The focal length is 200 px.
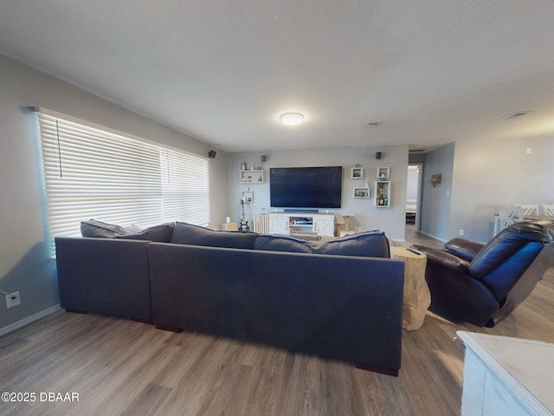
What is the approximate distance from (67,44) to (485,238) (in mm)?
6771

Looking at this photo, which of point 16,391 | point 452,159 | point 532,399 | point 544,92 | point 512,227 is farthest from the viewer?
point 452,159

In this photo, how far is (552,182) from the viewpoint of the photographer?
3.86 metres

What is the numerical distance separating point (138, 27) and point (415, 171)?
32.0 feet

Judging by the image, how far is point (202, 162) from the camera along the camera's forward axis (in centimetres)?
411

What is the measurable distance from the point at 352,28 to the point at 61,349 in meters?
2.95

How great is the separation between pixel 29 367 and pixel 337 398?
6.33 feet

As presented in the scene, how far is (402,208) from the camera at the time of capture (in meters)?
4.32

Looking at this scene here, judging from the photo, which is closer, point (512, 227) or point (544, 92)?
point (512, 227)

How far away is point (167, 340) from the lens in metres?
1.52

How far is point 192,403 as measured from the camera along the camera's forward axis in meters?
1.07

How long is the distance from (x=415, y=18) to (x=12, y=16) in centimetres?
242

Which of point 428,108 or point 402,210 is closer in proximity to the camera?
point 428,108

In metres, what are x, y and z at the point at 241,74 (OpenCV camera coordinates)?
(-0.31, -1.17, 1.75)

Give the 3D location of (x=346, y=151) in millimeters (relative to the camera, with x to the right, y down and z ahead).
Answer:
(1557, -1267, 4449)

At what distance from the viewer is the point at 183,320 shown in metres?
1.54

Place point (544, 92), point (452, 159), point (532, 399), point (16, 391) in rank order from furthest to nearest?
point (452, 159) > point (544, 92) > point (16, 391) > point (532, 399)

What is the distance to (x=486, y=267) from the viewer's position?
1539 mm

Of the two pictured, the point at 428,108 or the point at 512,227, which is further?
the point at 428,108

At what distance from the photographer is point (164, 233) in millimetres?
1806

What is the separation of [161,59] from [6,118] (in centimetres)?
130

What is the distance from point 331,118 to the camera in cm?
273

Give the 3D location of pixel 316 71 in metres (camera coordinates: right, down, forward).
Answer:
(0.34, -1.16, 1.70)
